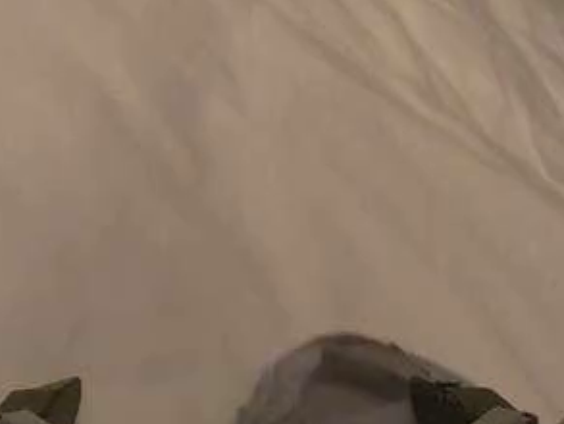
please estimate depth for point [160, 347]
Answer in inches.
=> Roughly 9.4 inches.
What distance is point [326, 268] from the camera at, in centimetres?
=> Roughly 30.9 centimetres.
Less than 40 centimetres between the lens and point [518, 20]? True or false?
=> False.
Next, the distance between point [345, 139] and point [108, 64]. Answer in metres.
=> Roughly 0.122 metres.
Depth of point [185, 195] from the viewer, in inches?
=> Roughly 11.5 inches.
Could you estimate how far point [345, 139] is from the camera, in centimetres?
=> Roughly 37.5 centimetres.
